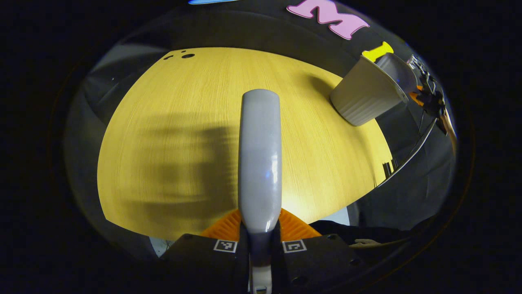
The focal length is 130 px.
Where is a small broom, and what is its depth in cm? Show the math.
Pixel: (259, 159)
Opposite edges: (238, 191), (281, 191)
Apparent size = 281 - 238 = 43 px
Physical size ≈ 3.2 cm
Depth = focal length * physical size / apparent size = 130 * 3.2 / 43 = 9.7 cm
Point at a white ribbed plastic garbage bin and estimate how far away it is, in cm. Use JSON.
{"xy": [365, 100], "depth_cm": 23.9}
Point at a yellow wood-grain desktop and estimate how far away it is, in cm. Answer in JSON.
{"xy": [171, 122], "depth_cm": 19.1}
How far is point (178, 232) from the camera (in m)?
0.128
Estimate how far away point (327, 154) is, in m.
0.261
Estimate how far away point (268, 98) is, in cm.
10.5
